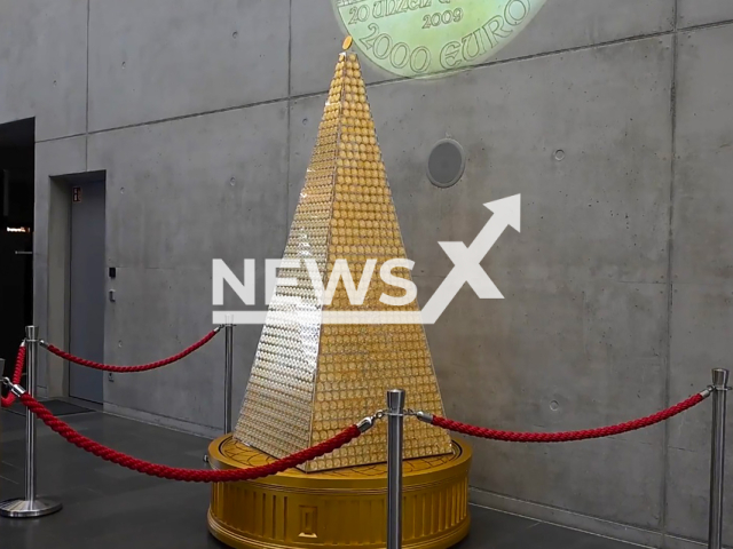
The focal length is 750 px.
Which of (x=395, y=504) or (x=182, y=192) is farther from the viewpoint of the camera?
(x=182, y=192)

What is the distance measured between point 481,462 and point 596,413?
34.9 inches

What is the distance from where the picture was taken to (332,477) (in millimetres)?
3633

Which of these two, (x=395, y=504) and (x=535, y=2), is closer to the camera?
(x=395, y=504)

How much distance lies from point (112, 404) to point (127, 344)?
69cm

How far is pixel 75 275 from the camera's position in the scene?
8.55 metres

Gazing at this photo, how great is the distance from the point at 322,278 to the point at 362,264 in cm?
24

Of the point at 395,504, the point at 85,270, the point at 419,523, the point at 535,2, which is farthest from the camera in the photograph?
the point at 85,270

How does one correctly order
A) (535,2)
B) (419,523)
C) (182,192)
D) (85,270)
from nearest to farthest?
(419,523)
(535,2)
(182,192)
(85,270)

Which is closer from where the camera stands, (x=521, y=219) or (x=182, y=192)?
(x=521, y=219)

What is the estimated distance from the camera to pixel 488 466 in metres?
4.82

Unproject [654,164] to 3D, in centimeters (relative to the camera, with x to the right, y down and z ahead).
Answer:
(157, -60, 409)

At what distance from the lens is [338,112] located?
4191 millimetres

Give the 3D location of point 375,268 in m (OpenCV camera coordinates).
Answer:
(0.05, -0.03, 4.09)

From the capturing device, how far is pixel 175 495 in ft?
15.9

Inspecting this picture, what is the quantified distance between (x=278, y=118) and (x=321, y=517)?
11.4 ft

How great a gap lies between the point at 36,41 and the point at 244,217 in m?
4.11

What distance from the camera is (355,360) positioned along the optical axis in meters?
3.95

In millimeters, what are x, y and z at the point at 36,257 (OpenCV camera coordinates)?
(-3772, -190, 8578)

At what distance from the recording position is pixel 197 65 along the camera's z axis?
22.1ft

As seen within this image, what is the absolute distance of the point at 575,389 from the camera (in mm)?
4406

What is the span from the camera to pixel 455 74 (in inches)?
195

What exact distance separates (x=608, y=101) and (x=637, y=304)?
45.8 inches
